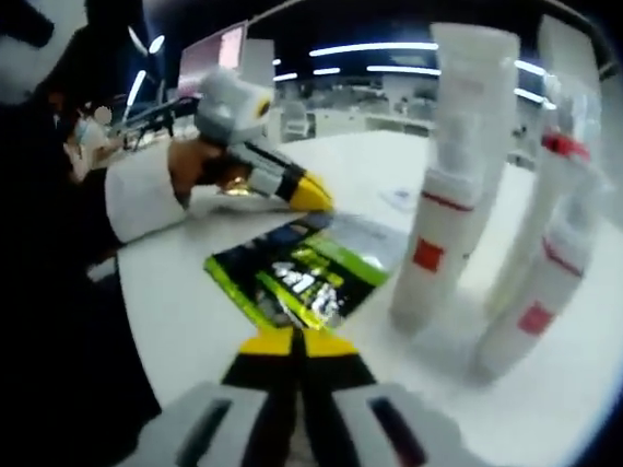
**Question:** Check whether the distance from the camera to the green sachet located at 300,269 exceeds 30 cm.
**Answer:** No

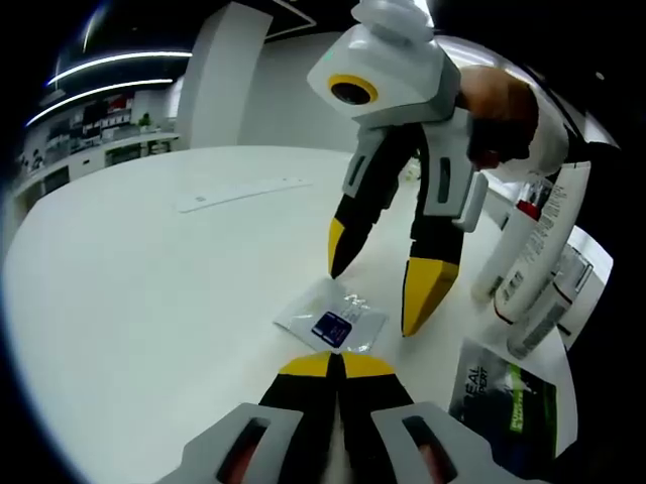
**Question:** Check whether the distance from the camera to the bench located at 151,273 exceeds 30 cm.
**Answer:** No

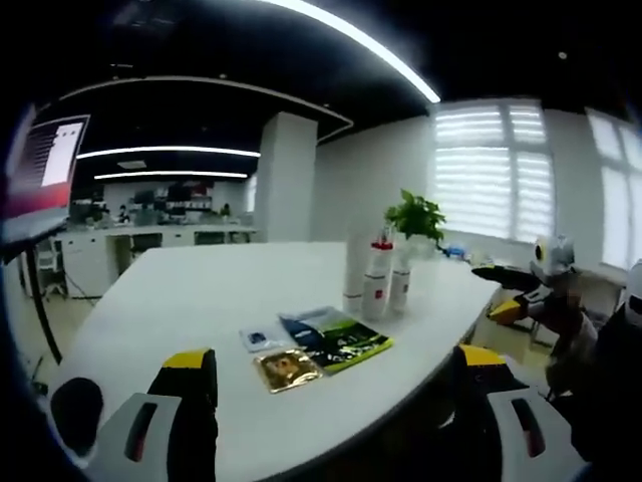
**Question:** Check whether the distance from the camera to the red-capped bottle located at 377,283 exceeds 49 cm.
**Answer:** No

